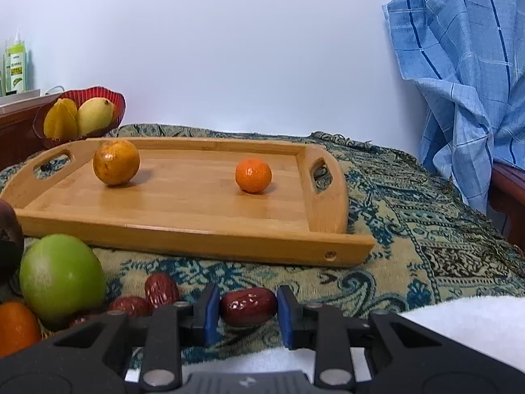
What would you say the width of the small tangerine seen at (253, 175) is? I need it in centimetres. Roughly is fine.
I'd say 4 cm.
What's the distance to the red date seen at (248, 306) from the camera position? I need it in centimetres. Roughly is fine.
13 cm, roughly.
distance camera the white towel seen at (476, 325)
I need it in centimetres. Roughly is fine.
Its depth is about 15 cm.
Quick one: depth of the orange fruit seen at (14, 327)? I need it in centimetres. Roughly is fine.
That's 12 cm.
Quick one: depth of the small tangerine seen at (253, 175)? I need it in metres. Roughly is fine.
The small tangerine seen at (253, 175) sits about 0.29 m away.
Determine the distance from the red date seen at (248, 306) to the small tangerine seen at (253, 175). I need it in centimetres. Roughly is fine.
Around 18 cm, point to point.
